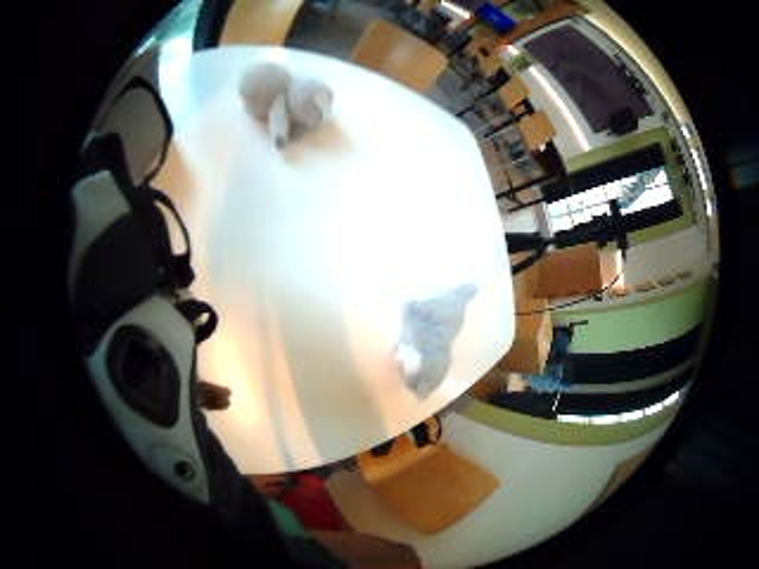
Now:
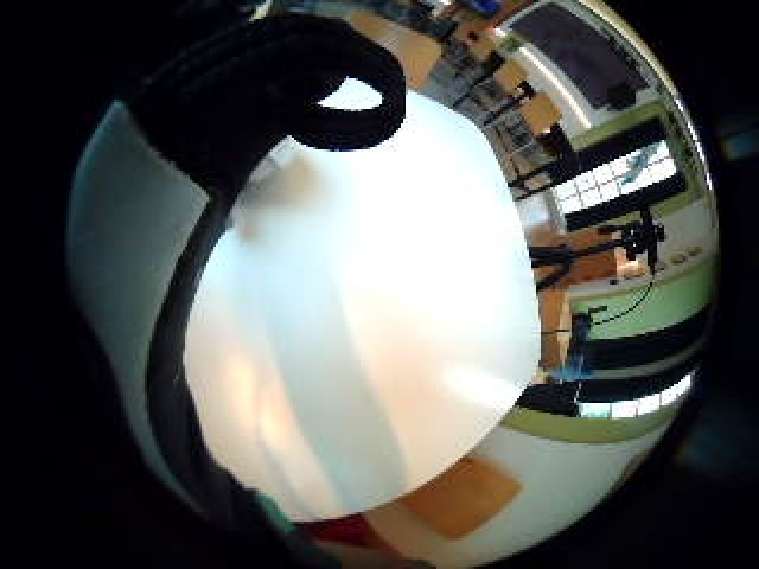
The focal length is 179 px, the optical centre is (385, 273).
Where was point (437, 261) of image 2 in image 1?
[421, 216]
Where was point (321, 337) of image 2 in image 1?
[329, 241]
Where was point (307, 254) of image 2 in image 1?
[329, 185]
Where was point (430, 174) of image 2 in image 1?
[422, 157]
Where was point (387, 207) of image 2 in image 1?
[388, 170]
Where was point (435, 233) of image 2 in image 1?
[421, 197]
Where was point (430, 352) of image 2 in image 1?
[411, 281]
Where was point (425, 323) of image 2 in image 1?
[408, 257]
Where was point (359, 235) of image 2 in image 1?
[366, 183]
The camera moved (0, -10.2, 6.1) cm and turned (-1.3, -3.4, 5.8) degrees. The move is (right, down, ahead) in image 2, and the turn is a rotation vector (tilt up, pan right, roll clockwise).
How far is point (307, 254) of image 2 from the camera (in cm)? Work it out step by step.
Same point in image 1: (329, 185)
Lens distortion: too large to triangulate
Depth by eye ≈ 16.6 cm
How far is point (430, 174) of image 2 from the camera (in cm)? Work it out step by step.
Same point in image 1: (422, 157)
Lens distortion: too large to triangulate
Depth by eye ≈ 27.1 cm
